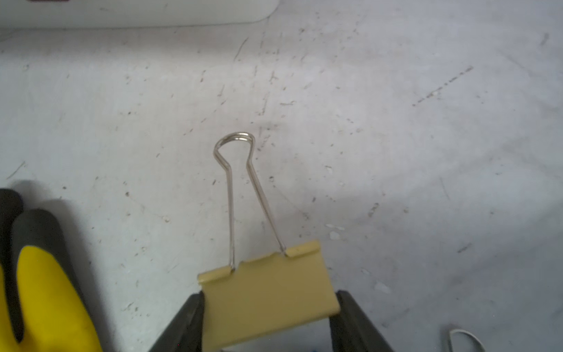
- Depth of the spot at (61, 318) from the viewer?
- 104 mm from the camera.
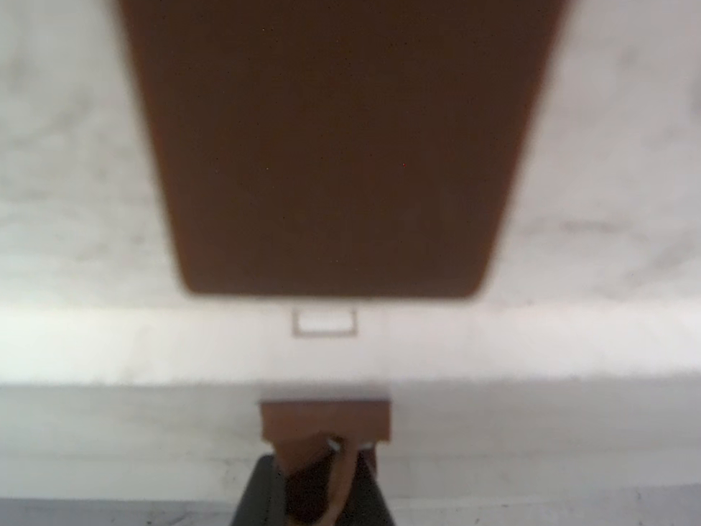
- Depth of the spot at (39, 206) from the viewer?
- 47 mm from the camera.
